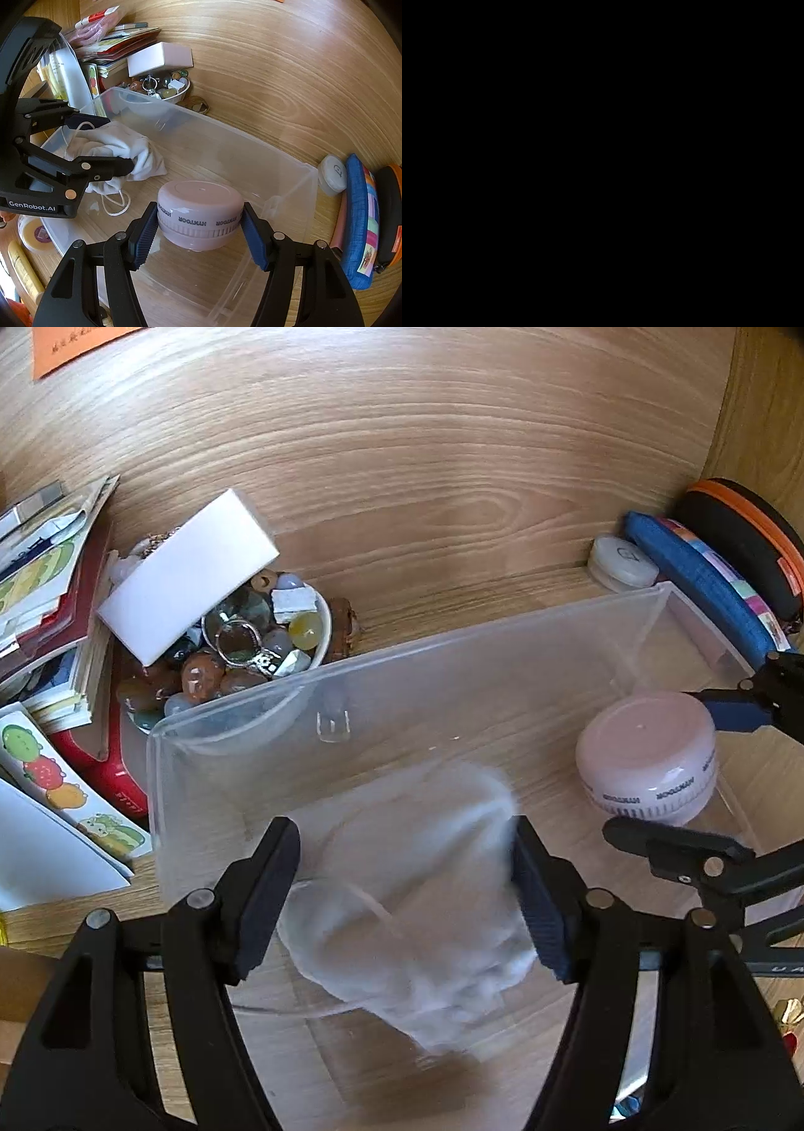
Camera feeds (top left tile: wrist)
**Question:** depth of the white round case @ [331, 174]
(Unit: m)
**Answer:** 0.172 metres

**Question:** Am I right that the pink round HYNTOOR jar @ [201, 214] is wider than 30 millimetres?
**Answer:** Yes

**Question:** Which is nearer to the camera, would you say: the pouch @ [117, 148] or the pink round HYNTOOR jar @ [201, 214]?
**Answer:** The pink round HYNTOOR jar

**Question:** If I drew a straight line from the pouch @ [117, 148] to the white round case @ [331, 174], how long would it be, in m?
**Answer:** 0.278 metres

